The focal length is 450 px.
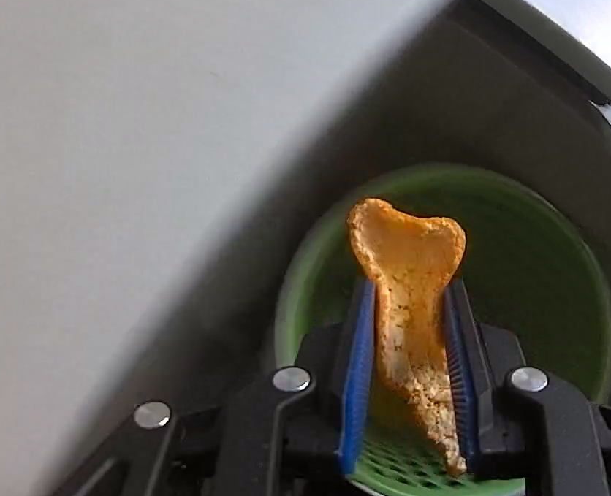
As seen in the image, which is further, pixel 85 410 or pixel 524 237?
pixel 524 237

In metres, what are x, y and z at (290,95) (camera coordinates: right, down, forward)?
(-0.007, -0.061, 0.175)

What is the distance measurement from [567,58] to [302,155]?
160 millimetres

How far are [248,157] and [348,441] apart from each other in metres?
0.121

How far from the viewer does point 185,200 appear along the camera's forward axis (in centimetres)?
16.5

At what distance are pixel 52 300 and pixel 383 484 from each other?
24.8cm

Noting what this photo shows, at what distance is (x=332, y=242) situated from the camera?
32.8 centimetres

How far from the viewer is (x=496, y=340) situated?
0.091 metres

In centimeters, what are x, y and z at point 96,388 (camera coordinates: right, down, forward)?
(-8.0, 5.4, 15.1)

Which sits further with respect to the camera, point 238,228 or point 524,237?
point 524,237

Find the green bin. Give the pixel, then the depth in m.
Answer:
(533, 268), 0.397 m

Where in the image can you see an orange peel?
(409, 291)

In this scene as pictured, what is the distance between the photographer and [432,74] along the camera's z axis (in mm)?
308

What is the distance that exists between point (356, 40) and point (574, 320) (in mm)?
324

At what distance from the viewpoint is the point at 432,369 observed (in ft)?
0.387

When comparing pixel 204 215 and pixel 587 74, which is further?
pixel 587 74

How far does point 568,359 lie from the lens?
0.353m

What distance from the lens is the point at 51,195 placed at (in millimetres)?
164

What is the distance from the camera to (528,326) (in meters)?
0.437
